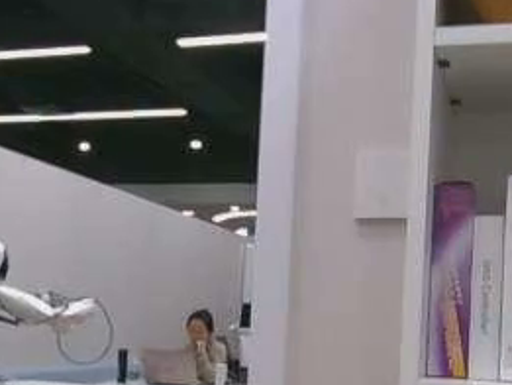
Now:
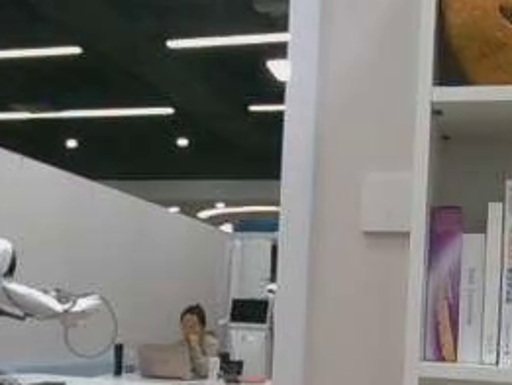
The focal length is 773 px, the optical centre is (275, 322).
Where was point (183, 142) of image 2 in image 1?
[197, 144]
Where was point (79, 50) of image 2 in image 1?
[88, 49]
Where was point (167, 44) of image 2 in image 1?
[178, 42]
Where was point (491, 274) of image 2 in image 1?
[511, 266]
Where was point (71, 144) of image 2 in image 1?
[84, 147]
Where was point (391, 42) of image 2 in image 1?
out of view
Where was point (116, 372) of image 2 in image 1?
[120, 379]
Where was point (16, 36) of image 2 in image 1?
[24, 35]
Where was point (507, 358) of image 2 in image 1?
out of view
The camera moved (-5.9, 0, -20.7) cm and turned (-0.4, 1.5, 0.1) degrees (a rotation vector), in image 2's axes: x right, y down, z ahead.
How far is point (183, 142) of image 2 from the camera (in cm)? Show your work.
Match in image 1: (197, 144)
Lens distortion: small
With the camera's turn undone = (197, 144) rotated by (0.4, -1.5, -0.1) degrees = (176, 138)
Parallax in x = 176 − 183 = -7 px, too small to triangulate
Estimated depth ≈ 678.7 cm
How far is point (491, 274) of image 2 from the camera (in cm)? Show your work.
Match in image 1: (511, 266)
Lens distortion: small
With the camera's turn undone = (511, 266) rotated by (0.4, -1.5, -0.1) degrees = (489, 261)
Parallax in y = 261 − 274 = -13 px
Pixels from centre = 261 − 322 = -61 px
Depth = (focal length × move down − pixels from centre × move ahead) / parallax = (773 × 0 − (-61) × (-20.7)) / (-13) = (0 − 1262.7) / (-13) = -1262.7 / (-13) = 97.1 cm
